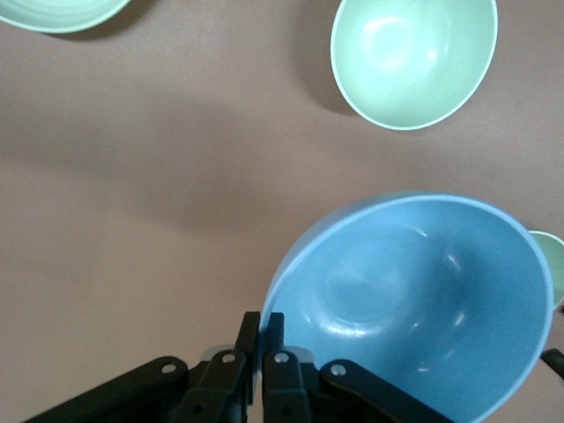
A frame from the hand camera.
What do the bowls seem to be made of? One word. Plastic
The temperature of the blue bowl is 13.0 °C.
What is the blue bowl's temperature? 13.0 °C
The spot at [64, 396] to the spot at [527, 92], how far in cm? 67.6
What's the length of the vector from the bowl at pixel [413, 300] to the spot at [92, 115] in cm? 33.1
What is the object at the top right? It is a light green bowl.
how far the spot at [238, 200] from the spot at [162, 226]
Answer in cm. 9.0
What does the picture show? A black gripper holds the rim of a blue bowl above a plain beige-brown surface, with light green dishes around it.
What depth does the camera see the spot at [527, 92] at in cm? 34.3
